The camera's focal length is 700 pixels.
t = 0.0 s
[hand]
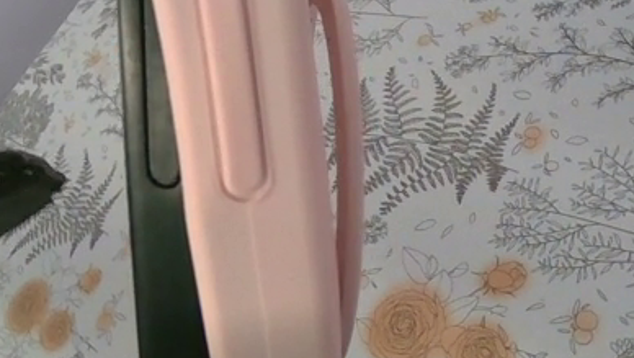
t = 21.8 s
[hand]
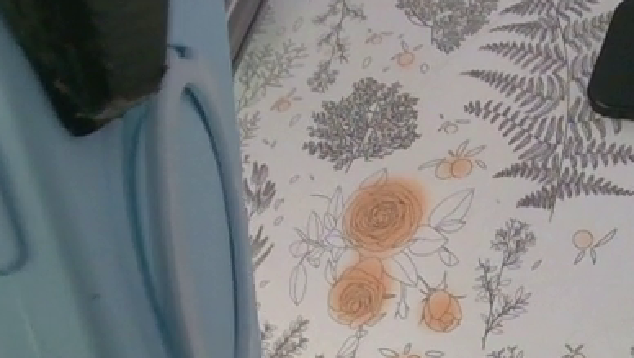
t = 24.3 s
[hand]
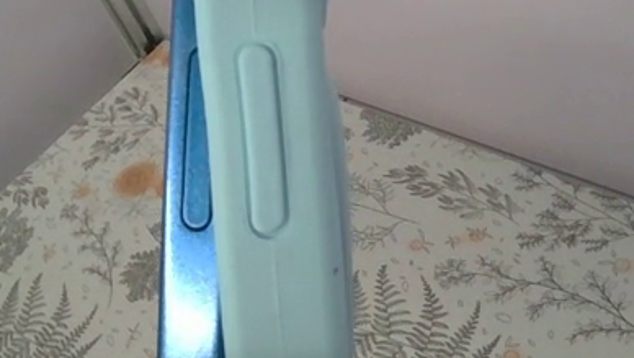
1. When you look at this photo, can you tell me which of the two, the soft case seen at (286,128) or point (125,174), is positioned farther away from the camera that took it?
Point (125,174).
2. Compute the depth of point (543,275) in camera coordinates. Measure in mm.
448 millimetres.
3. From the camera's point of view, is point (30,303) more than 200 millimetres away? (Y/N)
Y.
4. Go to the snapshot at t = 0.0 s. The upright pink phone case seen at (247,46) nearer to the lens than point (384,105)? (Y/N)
Y.
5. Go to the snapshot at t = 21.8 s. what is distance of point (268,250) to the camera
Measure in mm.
345 millimetres.
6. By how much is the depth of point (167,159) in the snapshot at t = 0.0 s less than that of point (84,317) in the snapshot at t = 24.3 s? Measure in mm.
467 millimetres.
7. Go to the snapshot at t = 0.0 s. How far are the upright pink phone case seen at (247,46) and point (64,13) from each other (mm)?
737 millimetres.
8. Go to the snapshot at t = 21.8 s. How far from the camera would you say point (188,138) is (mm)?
91 millimetres.
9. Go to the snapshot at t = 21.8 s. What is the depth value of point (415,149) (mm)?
345 millimetres.
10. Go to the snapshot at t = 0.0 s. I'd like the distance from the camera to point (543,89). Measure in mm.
391 millimetres.
